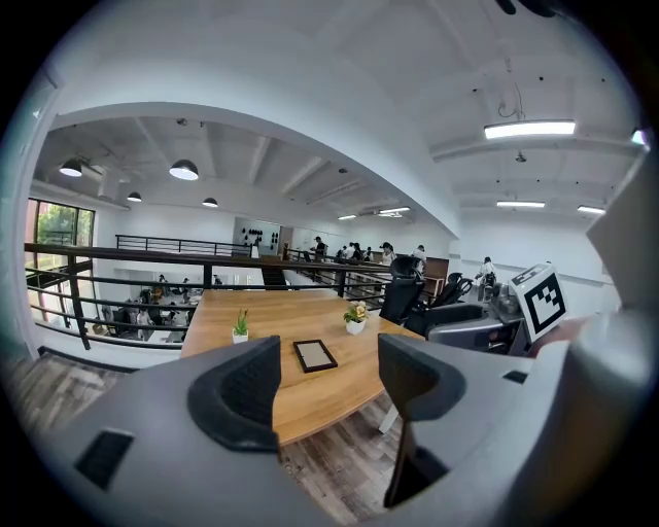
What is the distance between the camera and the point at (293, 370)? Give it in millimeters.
403 mm.

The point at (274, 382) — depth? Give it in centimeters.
7.4 cm.

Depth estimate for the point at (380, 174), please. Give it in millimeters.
1726 mm.

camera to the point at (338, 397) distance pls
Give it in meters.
0.321 m.

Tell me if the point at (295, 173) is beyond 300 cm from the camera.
Yep.

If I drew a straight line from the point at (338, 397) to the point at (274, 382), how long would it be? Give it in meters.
0.372 m.

